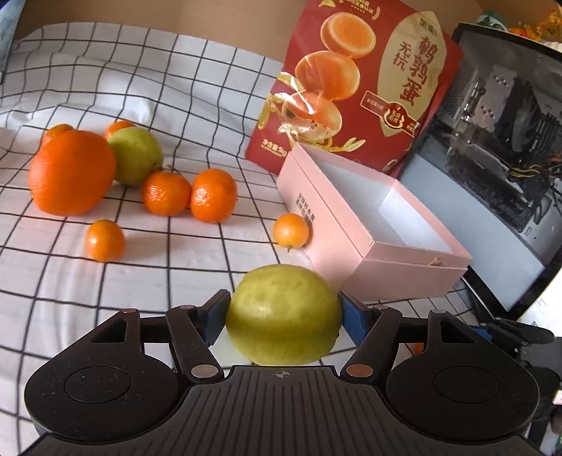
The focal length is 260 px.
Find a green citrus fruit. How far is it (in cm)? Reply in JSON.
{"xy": [283, 314], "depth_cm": 11.1}
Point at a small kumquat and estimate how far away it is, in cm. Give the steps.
Pixel: (291, 230)
Edge pixels: (273, 224), (310, 238)
Size in pixels = √((310 - 273)² + (238 - 224)²) = 40 px
Actual size ≈ 3.7 cm
Depth = focal length × actual size / size in pixels = 260 × 3.7 / 40 = 24.1 cm
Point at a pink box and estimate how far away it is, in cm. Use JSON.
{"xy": [354, 227], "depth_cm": 19.9}
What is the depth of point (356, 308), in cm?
10.9
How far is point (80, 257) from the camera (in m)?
0.145
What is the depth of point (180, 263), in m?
0.185
